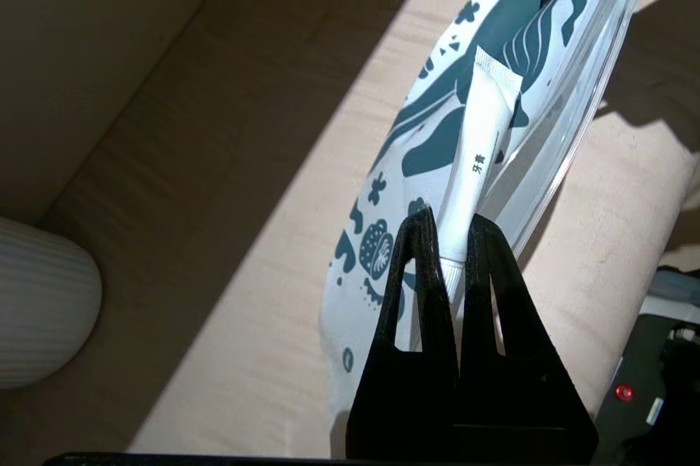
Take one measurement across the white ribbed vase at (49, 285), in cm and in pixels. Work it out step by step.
Actual size ≈ 8.0 cm
Edges: (49, 232), (49, 375)
Apparent size = 375 − 232 = 143 px
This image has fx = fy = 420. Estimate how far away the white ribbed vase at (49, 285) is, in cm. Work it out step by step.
Distance = focal length × actual size / apparent size = 420 × 8.0 / 143 = 23.5 cm
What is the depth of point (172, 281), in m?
0.253
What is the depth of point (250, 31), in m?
0.301
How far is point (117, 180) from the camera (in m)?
0.280
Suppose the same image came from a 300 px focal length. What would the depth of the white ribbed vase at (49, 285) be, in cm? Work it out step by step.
Distance = focal length × actual size / apparent size = 300 × 8.0 / 143 = 16.8 cm
